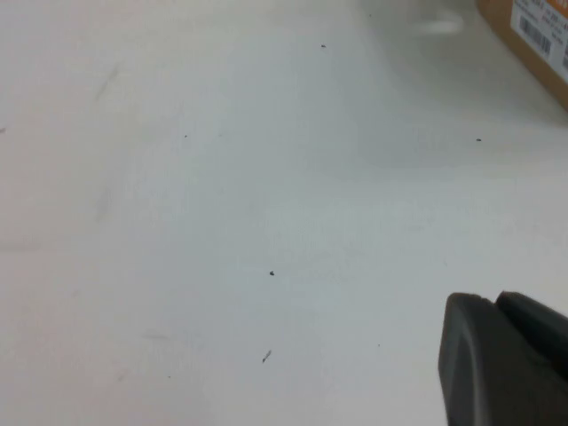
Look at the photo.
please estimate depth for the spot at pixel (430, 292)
269 millimeters

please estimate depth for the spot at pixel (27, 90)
473 millimeters

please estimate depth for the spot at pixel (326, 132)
380 millimeters

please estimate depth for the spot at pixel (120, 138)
402 millimeters

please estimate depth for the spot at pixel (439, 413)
224 millimeters

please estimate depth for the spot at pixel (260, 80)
445 millimeters

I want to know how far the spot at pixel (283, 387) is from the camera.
240 millimeters

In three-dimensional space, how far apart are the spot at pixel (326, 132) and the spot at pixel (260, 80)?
97 millimeters

